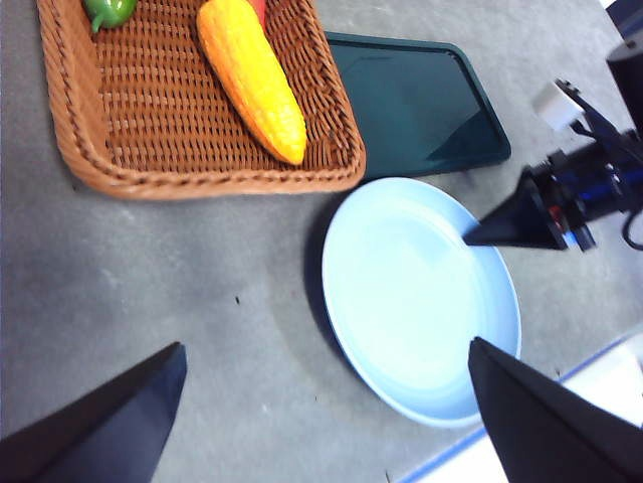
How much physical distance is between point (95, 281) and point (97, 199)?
0.055 meters

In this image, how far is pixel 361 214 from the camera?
39.3 cm

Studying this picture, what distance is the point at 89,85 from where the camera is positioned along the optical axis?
0.936 ft

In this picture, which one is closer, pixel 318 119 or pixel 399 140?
pixel 318 119

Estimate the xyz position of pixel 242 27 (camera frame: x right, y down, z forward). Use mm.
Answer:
(-63, -157, 335)

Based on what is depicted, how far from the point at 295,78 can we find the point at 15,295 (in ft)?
0.811

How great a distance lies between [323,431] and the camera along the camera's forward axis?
312mm

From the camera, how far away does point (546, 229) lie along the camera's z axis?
1.264 feet

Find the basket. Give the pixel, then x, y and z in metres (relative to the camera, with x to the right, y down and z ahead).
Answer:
(94, 167), at (-0.122, -0.039, 0.239)

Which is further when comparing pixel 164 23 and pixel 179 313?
pixel 164 23

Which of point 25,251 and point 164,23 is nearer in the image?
point 25,251

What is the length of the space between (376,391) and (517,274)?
0.235m

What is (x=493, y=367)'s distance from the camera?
0.103 meters

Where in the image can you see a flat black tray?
[413,100]

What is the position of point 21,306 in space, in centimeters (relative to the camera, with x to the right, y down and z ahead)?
(-17.1, 3.6, 25.5)

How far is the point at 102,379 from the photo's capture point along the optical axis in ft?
0.855

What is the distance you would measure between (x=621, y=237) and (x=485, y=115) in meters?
0.252

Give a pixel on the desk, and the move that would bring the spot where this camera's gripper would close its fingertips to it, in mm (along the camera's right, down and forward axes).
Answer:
(181, 273), offset (-100, -9, 182)

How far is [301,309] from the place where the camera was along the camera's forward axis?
1.110 ft

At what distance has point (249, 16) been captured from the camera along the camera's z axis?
1.119ft
